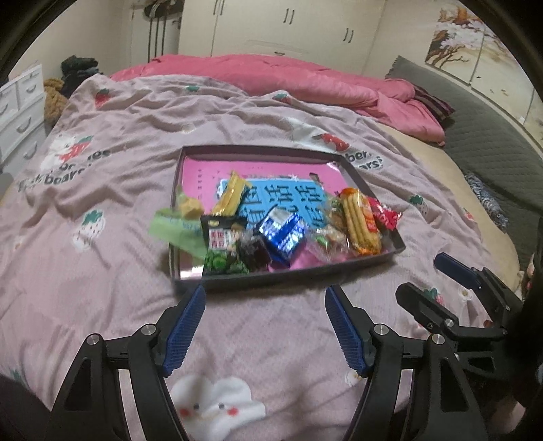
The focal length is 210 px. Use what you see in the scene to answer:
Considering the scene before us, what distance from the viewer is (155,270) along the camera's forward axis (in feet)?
0.63

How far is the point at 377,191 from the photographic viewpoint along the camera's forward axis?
372mm

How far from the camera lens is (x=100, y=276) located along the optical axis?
6.63 inches

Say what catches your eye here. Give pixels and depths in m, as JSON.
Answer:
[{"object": "red pack", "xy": [385, 214], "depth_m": 0.264}, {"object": "yellow bar", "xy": [232, 193], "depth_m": 0.255}, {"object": "rolled pink quilt", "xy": [288, 78], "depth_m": 0.615}, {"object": "orange cracker pack", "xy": [360, 222], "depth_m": 0.243}, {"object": "green-black pack", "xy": [222, 244], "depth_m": 0.204}, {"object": "pink strawberry blanket", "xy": [102, 221], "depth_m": 0.217}]

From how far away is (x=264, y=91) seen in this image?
0.58m

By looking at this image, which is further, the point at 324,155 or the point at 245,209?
the point at 324,155

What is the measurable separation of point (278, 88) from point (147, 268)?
68.4 cm

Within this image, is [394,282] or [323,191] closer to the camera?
[394,282]

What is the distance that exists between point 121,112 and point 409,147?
1.03 metres

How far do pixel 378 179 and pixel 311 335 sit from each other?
33.7cm

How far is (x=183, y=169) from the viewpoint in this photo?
0.29m

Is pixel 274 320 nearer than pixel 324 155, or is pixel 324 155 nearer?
pixel 274 320

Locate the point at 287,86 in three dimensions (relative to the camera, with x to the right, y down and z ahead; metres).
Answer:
(0.070, -0.510, 0.603)

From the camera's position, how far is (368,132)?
21.14 inches

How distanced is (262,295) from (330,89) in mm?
837

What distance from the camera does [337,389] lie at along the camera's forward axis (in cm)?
15.6

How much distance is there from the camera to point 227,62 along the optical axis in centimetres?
59.7

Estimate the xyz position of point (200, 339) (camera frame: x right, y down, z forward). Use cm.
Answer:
(-6.1, 9.8, 16.6)
